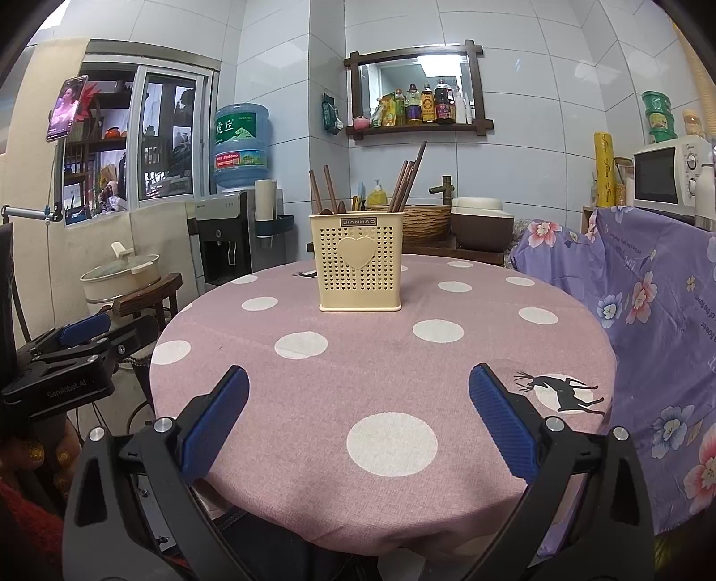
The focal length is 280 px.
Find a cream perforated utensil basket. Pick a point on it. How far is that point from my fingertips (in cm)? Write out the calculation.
Where the fingertips would meet: pixel (361, 364), depth ≈ 12.9 cm
Cream perforated utensil basket: pixel (356, 246), depth ≈ 40.6 cm
Ahead = object depth − fingertip depth = 40.6 − 12.9 = 27.7 cm
Right of the fingertips ≈ -0.4 cm
Down from the fingertips ≈ -9.8 cm
Distance = √(ahead² + right² + down²) = √(27.7² + (-0.4)² + (-9.8)²) = 29.4 cm
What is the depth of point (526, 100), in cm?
95.0
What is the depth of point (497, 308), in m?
0.424
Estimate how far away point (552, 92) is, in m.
0.861
